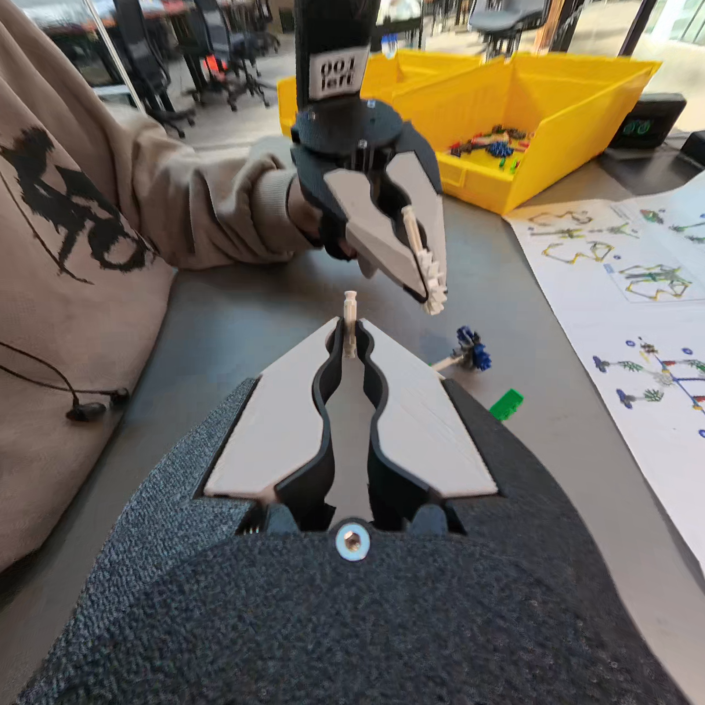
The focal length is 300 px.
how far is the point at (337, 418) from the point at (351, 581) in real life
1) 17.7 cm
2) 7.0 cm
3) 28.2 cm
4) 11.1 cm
1
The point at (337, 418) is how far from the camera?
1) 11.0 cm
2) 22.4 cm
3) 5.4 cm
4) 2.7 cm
2
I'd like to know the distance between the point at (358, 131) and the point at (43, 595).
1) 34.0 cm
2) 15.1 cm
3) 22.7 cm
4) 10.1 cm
1
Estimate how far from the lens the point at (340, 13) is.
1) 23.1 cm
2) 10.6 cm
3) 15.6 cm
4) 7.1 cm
3
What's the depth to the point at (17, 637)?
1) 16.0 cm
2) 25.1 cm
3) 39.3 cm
1
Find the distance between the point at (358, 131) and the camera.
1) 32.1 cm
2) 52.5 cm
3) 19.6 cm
3
